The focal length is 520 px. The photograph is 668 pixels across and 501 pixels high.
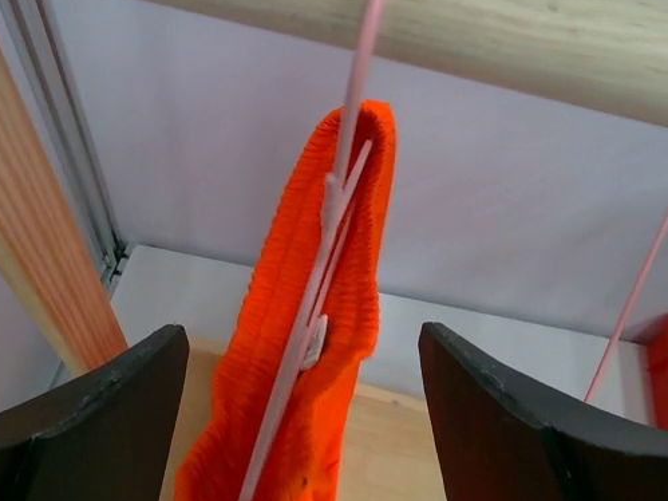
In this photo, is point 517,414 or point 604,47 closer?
point 517,414

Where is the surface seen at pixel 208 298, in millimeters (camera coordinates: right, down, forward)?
(-173, 65, 708)

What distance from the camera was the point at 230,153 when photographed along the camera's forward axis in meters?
0.598

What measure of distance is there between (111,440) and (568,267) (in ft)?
2.187

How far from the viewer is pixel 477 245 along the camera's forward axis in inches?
26.03

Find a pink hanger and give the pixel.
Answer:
(331, 217)

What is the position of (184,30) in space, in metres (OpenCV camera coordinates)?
(-0.139, -0.203, 0.484)

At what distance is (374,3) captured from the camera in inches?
4.53

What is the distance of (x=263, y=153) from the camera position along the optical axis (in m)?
0.591

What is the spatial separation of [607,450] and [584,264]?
2.181ft

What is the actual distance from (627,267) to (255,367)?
0.556 meters

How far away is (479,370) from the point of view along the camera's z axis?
0.348 feet

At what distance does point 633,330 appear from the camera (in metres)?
0.756

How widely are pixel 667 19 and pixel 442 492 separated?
0.583 m

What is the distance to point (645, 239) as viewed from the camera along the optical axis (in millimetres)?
614

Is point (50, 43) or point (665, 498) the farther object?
point (50, 43)

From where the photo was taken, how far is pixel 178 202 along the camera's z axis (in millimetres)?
674

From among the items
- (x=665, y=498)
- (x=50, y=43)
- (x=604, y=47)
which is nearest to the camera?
(x=665, y=498)
